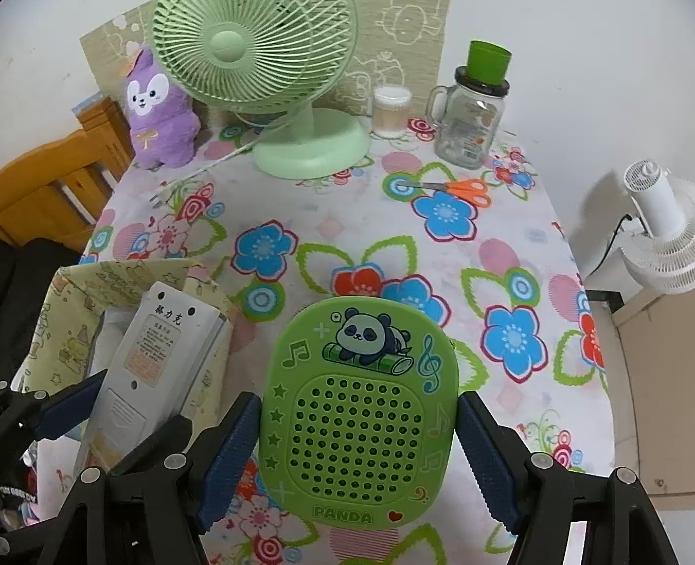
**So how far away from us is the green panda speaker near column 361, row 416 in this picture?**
10.7 centimetres from the camera.

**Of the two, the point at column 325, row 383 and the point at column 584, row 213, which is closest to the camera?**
The point at column 325, row 383 is in front.

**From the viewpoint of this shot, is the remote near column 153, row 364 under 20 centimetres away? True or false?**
True

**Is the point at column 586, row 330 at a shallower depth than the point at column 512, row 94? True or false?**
True

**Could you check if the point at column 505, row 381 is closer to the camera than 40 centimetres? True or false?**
True

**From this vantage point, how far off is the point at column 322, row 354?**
The depth is 11.4 centimetres.

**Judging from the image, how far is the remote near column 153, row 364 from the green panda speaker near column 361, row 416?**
Just about 9.6 centimetres.

